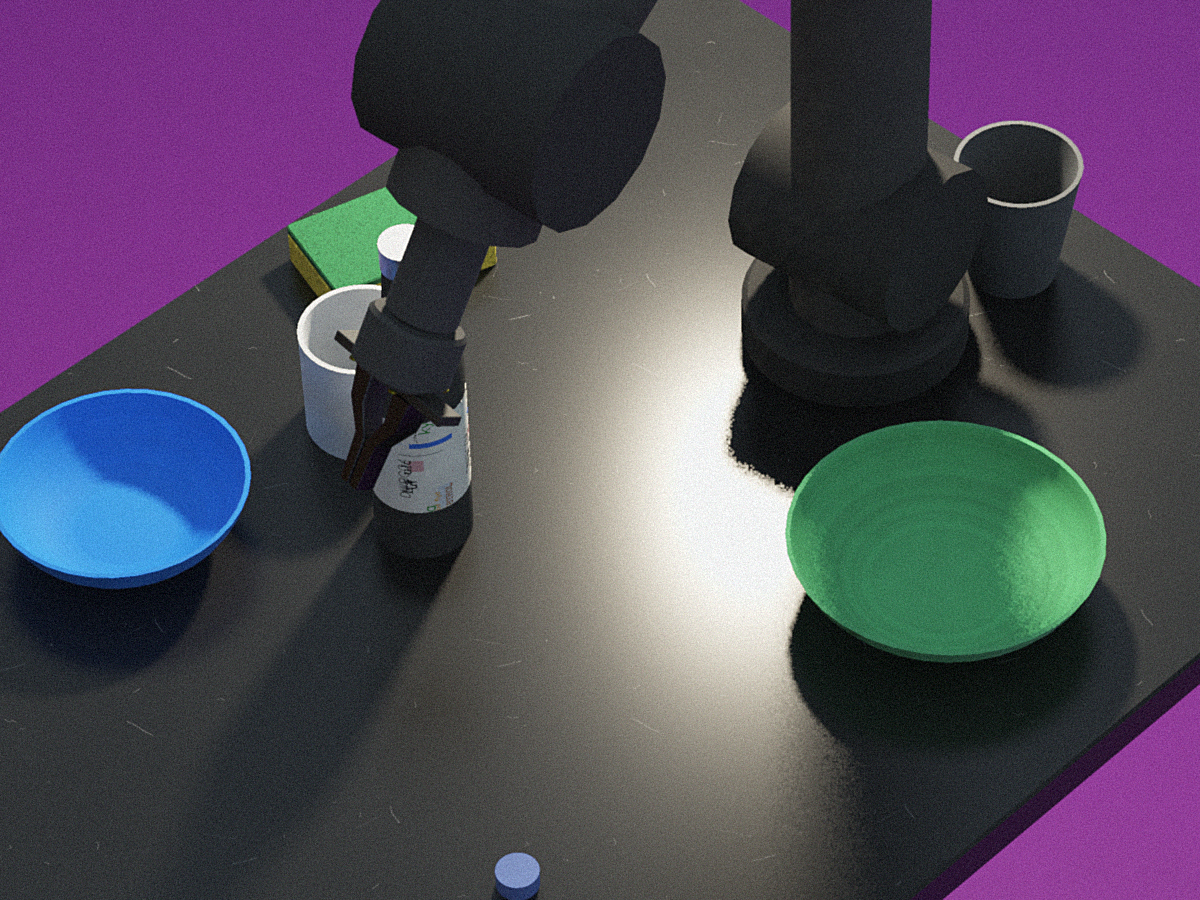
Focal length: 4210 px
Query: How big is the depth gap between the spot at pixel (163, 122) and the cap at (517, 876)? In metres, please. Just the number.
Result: 1.81
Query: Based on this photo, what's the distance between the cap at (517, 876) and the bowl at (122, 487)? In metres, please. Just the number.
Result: 0.40
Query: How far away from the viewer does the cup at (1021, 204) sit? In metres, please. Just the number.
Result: 2.60
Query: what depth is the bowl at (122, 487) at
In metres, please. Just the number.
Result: 2.56
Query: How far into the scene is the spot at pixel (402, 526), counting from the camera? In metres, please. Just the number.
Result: 2.50
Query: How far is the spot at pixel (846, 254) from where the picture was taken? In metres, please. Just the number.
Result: 2.53
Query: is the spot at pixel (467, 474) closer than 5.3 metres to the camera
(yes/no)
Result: yes
